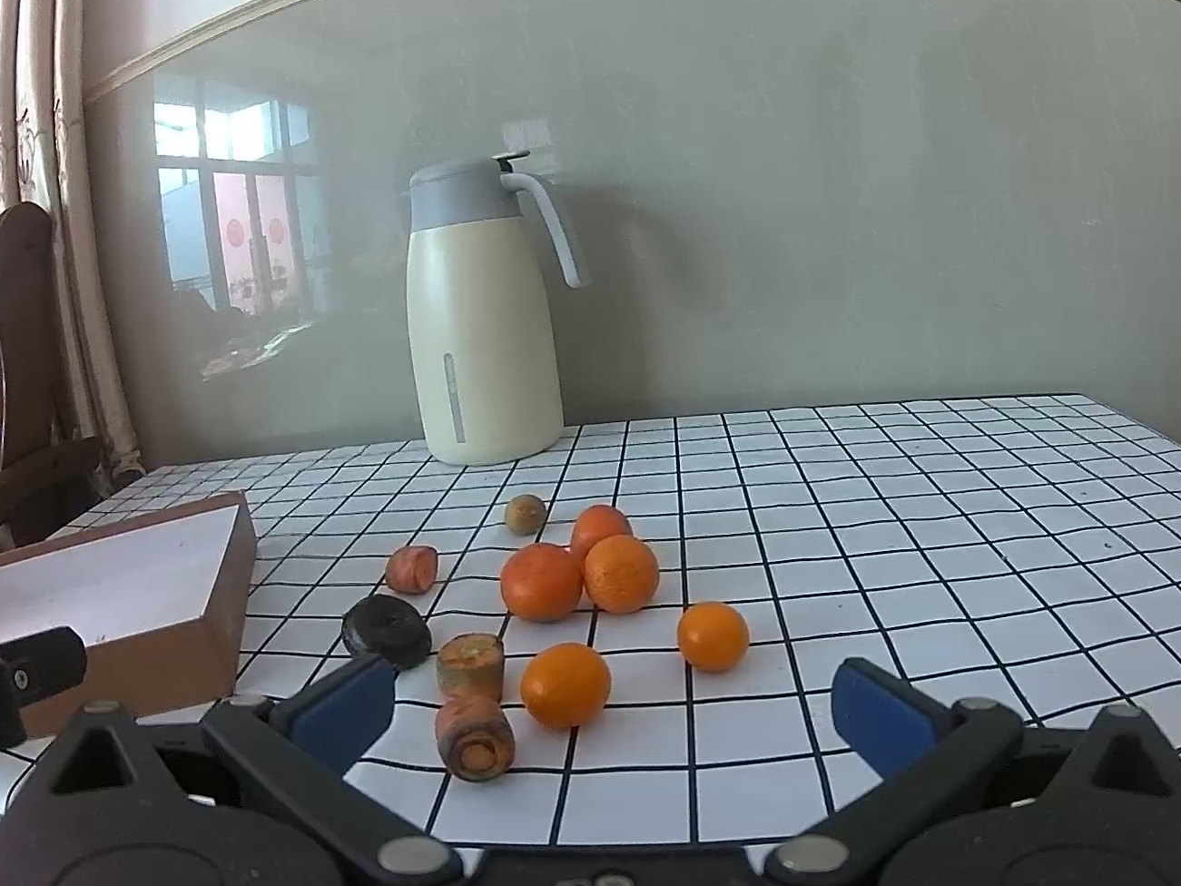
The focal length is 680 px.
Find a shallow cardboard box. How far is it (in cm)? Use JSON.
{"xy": [155, 588], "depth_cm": 40.5}
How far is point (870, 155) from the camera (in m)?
0.590
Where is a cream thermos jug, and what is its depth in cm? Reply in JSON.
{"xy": [483, 350], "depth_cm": 55.5}
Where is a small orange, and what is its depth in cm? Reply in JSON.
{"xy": [538, 575], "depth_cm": 33.0}
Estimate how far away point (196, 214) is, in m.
0.650
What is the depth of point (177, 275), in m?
0.678
